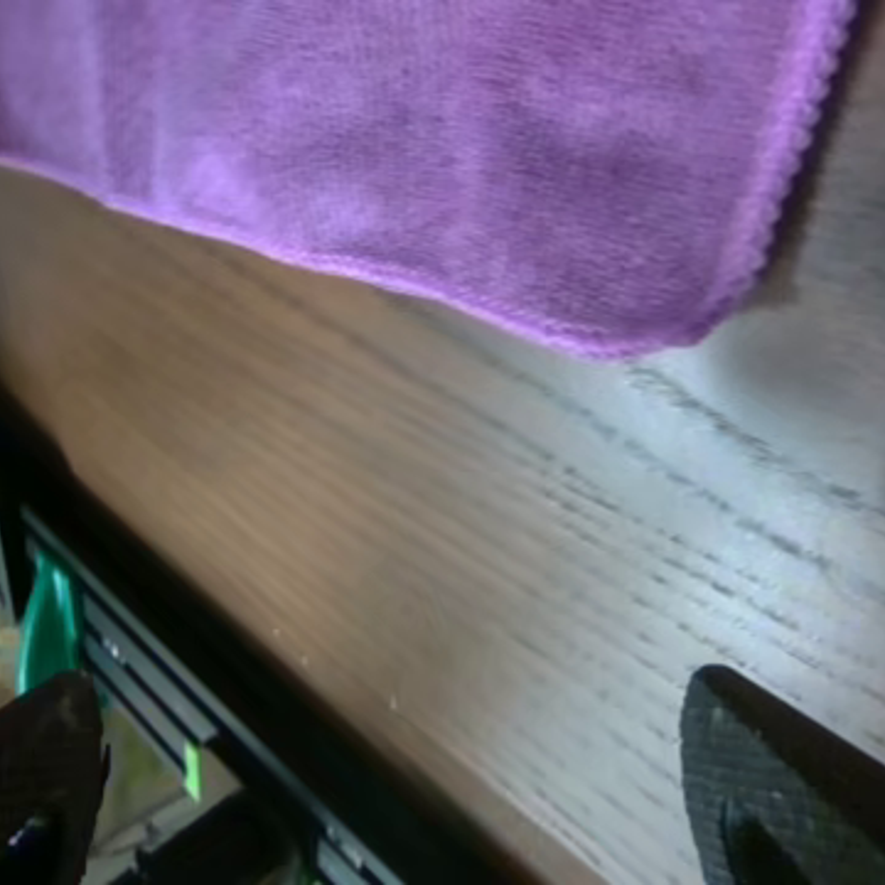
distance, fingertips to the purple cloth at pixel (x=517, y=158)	0.087m
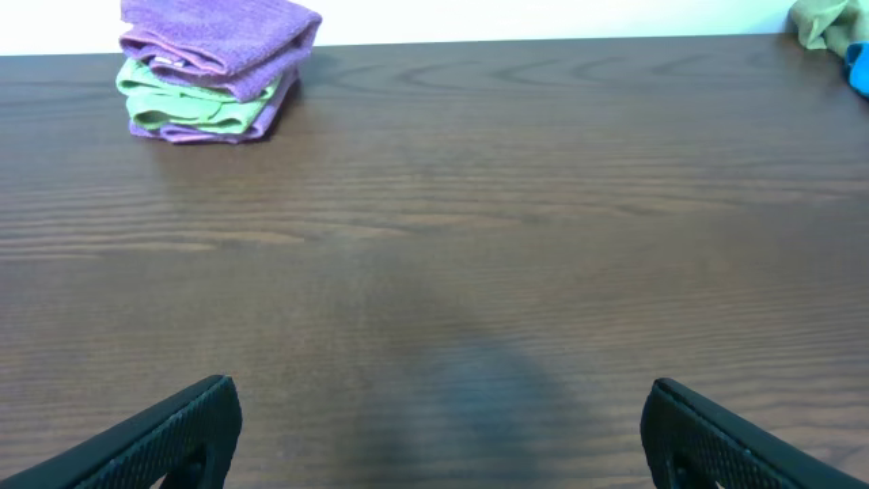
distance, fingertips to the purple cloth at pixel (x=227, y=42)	0.376m
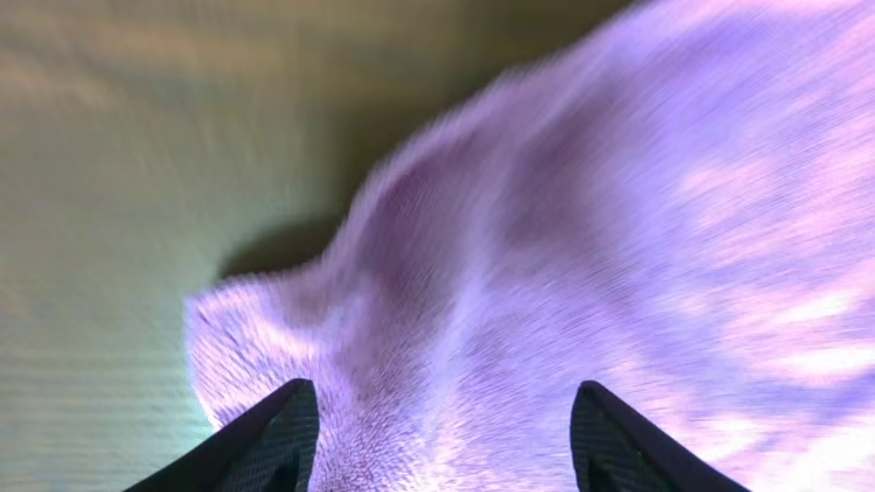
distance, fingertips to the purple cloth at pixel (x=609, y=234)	0.078m
